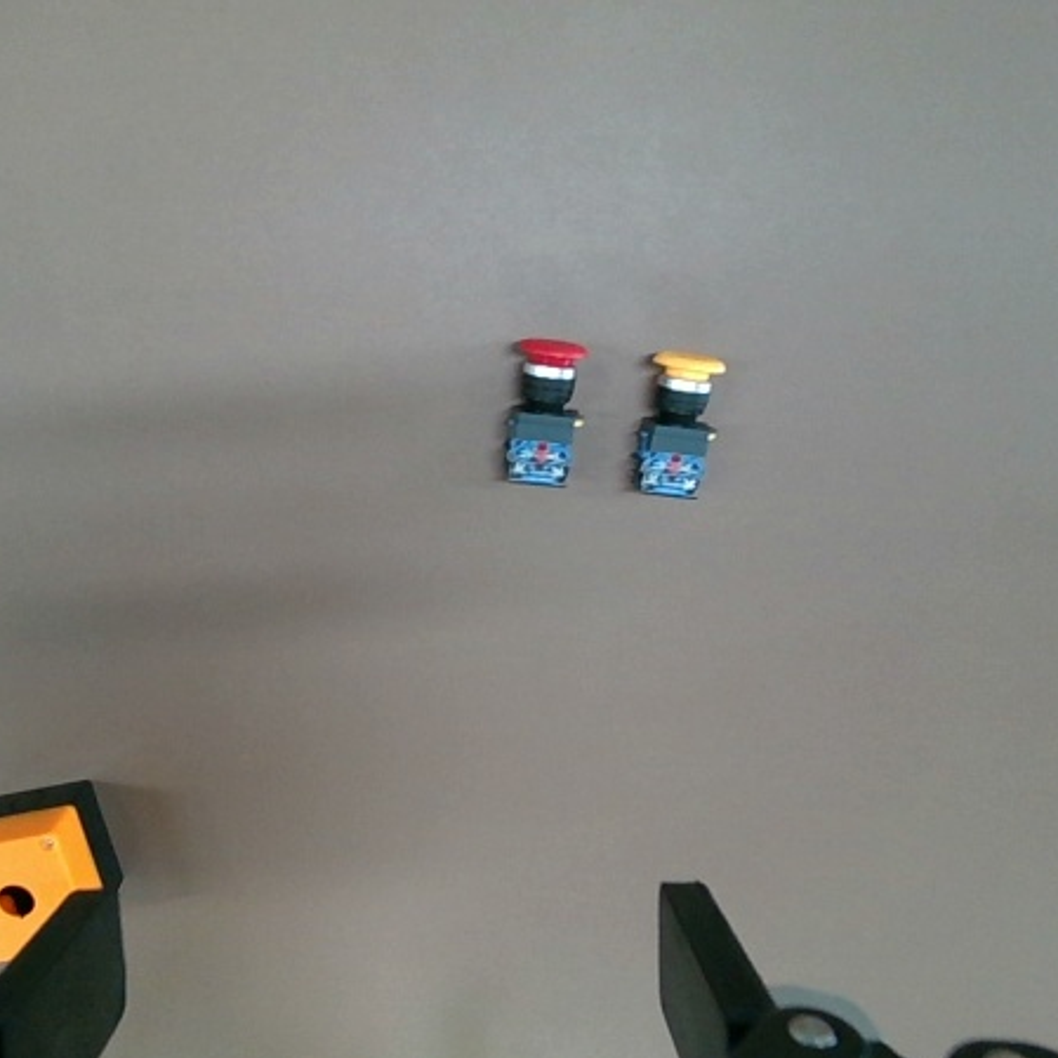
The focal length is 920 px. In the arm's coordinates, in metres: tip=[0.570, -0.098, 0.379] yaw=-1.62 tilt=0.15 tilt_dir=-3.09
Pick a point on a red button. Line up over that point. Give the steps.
Red button: at (543, 352)
Where the gripper would land: (414, 498)
Error right in the image ~ 0.070 m
Error up in the image ~ 0.084 m
Image right, in the arm's axes = (cos(yaw), sin(yaw)) = (cos(-1.62), sin(-1.62)) = (-0.049, -0.999)
Image up, in the arm's axes = (-sin(yaw), cos(yaw)) = (0.999, -0.049)
Move = error right * image right + error up * image up = 0.070 * (-0.049, -0.999) + 0.084 * (0.999, -0.049) = (0.080, -0.074) m
Goal = tip + move = (0.570, -0.098) + (0.080, -0.074) = (0.650, -0.172) m
Length of the move = sqrt(0.080**2 + (-0.074)**2) = 0.109 m
Already lined up (within 0.02 m)? 0.109 >= 0.02, so no
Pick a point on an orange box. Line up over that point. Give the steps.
Orange box: at (8, 870)
Where the gripper would land: (414, 498)
Error right in the image ~ -0.238 m
Error up in the image ~ -0.202 m
Image right, in the arm's axes = (cos(yaw), sin(yaw)) = (cos(-1.62), sin(-1.62)) = (-0.049, -0.999)
Image up, in the arm's axes = (-sin(yaw), cos(yaw)) = (0.999, -0.049)
Move = error right * image right + error up * image up = -0.238 * (-0.049, -0.999) + (-0.202) * (0.999, -0.049) = (-0.190, 0.248) m
Goal = tip + move = (0.570, -0.098) + (-0.190, 0.248) = (0.380, 0.150) m
Length of the move = sqrt((-0.190)**2 + 0.248**2) = 0.312 m
Already lined up (within 0.02 m)? 0.312 >= 0.02, so no
